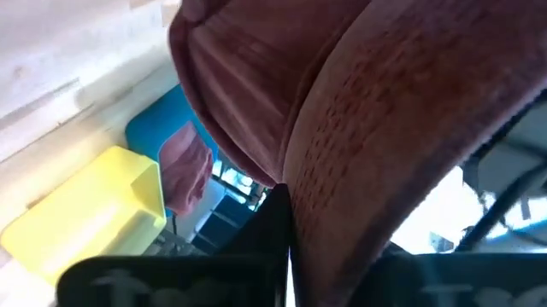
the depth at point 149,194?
49.1 cm
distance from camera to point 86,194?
34.6 cm
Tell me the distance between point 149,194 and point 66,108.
22.8 cm
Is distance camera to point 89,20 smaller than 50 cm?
yes
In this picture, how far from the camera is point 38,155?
29.7 cm
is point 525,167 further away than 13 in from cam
no
